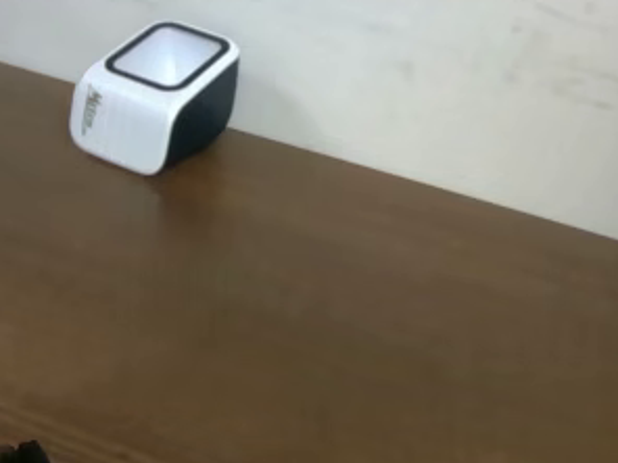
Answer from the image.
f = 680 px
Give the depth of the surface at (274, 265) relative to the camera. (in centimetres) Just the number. 46.0
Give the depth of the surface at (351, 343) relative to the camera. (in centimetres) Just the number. 40.3
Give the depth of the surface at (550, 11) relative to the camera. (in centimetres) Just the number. 53.1
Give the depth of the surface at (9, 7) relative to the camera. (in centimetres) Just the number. 66.7
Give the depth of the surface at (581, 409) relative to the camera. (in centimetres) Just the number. 38.3
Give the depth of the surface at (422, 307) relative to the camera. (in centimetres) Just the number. 44.7
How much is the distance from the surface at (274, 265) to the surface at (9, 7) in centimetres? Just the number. 40.6
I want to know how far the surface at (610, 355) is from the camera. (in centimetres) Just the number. 43.6
